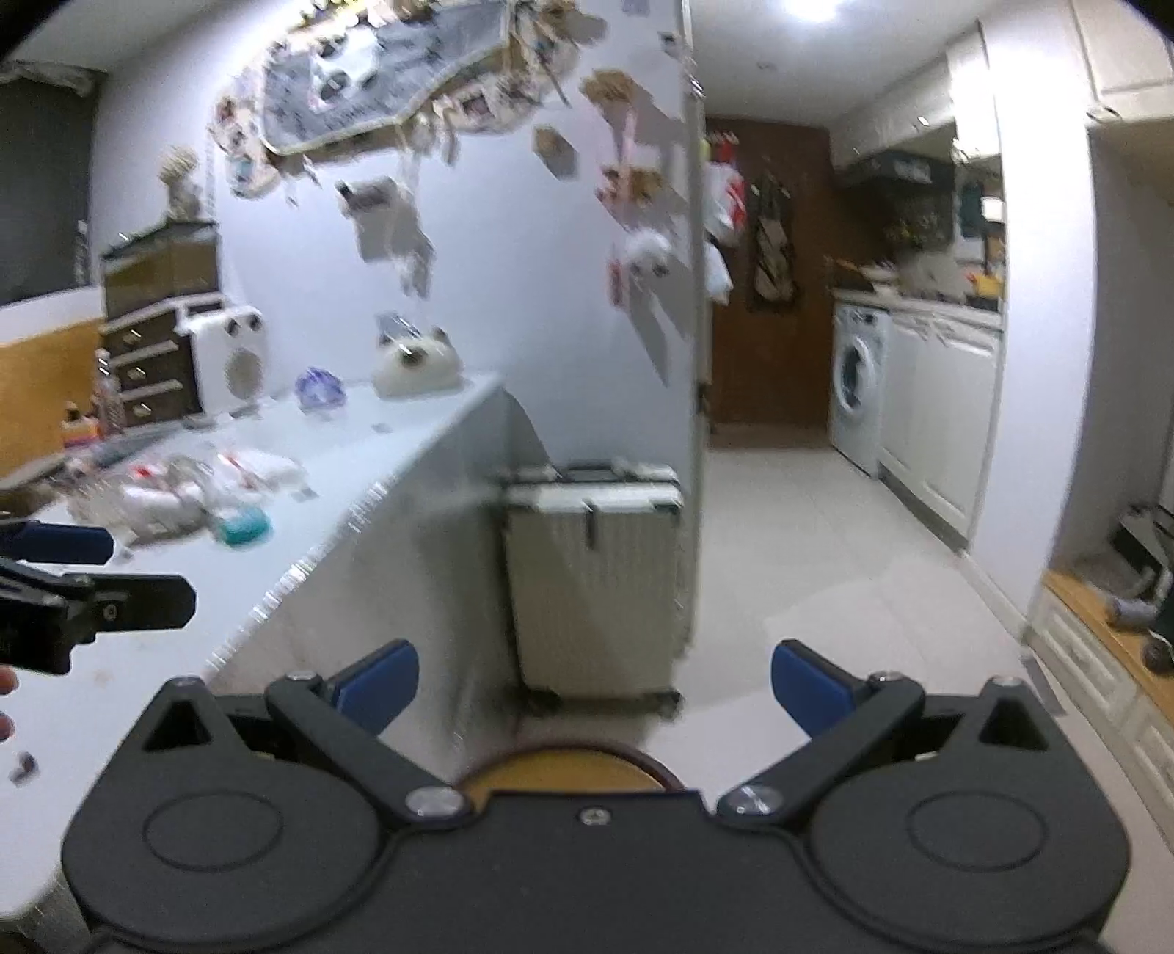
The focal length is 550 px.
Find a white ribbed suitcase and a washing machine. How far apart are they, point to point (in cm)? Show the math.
White ribbed suitcase: at (593, 548), depth ≈ 103.8 cm
Washing machine: at (862, 329), depth ≈ 238.9 cm
Gap in the image plane ≈ 163.3 cm
Depth gap = 238.9 − 103.8 = 135.1 cm
Straight-line distance = √(gap in the image plane² + depth gap²) = √(163.3² + 135.1²) = 211.9 cm
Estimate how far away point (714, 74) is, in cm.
197.2
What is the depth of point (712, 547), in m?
1.93
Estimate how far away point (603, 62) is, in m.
0.85
